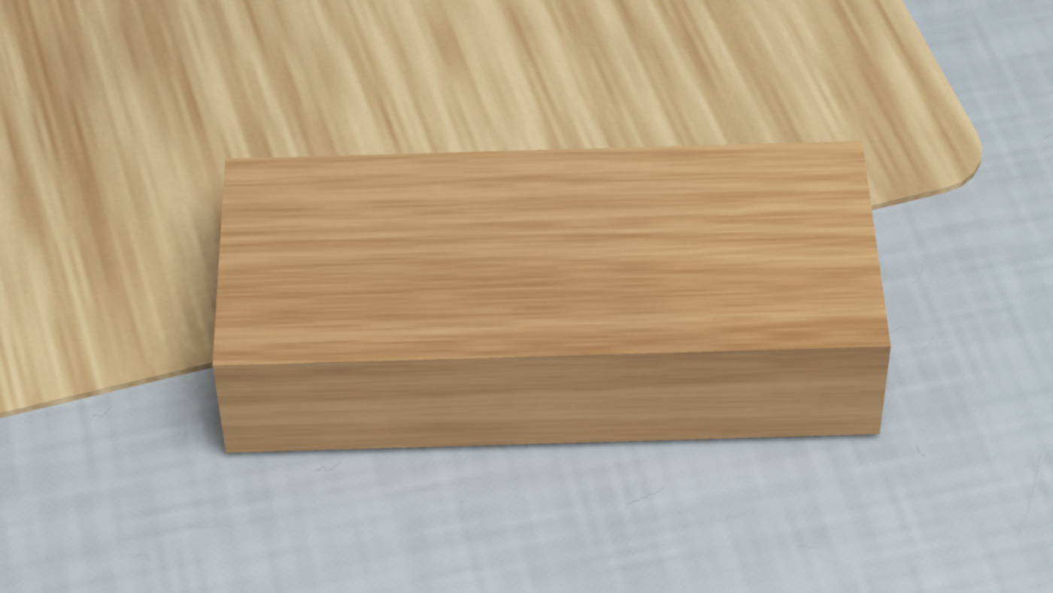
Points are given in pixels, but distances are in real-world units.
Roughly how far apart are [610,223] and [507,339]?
0.03m

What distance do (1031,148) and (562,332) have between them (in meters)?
0.12

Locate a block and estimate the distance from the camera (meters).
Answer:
(549, 297), 0.498 meters

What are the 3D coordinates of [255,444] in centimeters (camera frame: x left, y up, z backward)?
(4.8, -2.6, -50.6)

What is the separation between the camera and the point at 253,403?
1.631 feet

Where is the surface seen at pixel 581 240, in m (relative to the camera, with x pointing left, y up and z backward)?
(-0.010, 0.010, -0.506)

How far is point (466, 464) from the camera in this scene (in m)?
0.51

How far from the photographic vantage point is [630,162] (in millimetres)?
518

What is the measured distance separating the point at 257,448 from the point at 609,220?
0.244 ft

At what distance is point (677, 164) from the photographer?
518 millimetres

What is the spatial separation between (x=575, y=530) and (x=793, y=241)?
0.06 metres

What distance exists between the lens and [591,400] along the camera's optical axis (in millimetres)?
499

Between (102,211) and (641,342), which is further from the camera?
(102,211)

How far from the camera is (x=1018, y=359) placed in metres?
0.52

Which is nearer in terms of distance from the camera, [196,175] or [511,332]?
[511,332]

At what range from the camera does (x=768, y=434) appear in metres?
0.51

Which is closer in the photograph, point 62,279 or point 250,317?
point 250,317

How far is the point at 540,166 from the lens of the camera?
0.52m
